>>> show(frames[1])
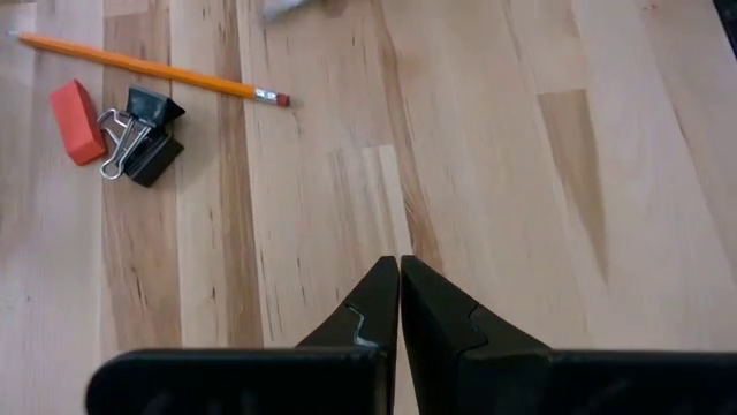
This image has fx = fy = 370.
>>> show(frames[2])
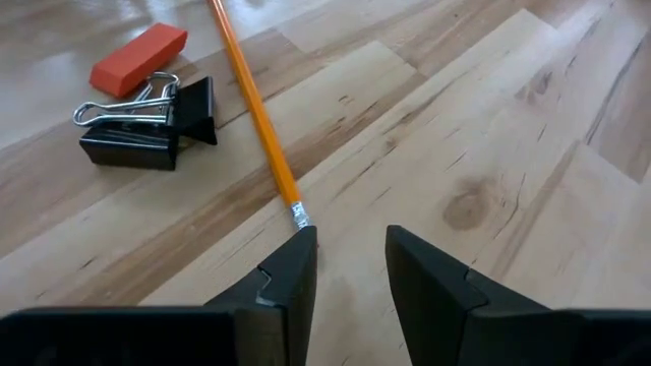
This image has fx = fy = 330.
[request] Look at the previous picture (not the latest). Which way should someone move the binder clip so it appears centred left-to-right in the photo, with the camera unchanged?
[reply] Right
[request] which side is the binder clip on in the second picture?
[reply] Left
